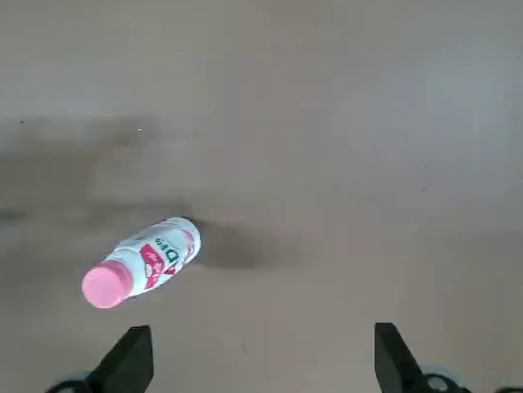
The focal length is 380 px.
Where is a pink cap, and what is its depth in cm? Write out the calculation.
Pixel: (106, 284)
Opposite edges: (90, 302), (125, 266)
Span in pixels = √((125 − 90)² + (302 − 266)²) = 50 px
True span ≈ 4.3 cm
Depth = focal length × true span / span in pixels = 380 × 4.3 / 50 = 32.7 cm
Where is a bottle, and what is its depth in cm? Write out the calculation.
Pixel: (145, 260)
Opposite edges: (127, 238), (155, 287)
Span in pixels = √((155 − 127)² + (287 − 238)²) = 56 px
True span ≈ 6.0 cm
Depth = focal length × true span / span in pixels = 380 × 6.0 / 56 = 40.7 cm
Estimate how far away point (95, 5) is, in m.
0.507
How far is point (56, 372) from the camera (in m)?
0.573
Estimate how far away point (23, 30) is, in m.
0.519
